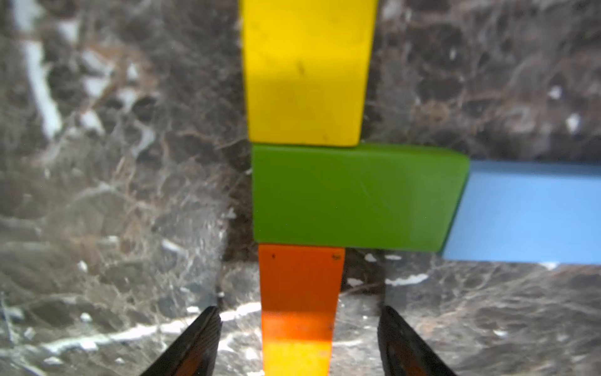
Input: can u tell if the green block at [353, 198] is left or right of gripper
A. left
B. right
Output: B
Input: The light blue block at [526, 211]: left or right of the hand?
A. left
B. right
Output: B
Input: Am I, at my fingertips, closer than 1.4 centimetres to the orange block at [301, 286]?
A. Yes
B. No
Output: B
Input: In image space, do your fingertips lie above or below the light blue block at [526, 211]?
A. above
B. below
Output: B
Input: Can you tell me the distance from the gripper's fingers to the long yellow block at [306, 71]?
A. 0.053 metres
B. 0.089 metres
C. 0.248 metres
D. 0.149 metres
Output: B
